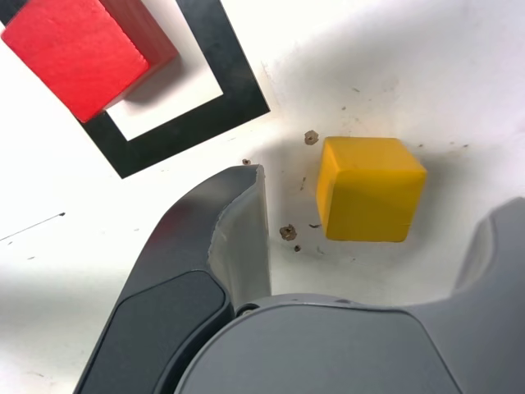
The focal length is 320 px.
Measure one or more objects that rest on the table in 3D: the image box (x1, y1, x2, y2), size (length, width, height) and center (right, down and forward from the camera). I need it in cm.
1. yellow cube: [317, 137, 427, 242]; [4.0, 3.7, 4.5]; [4.9, -0.7, 16.1] cm

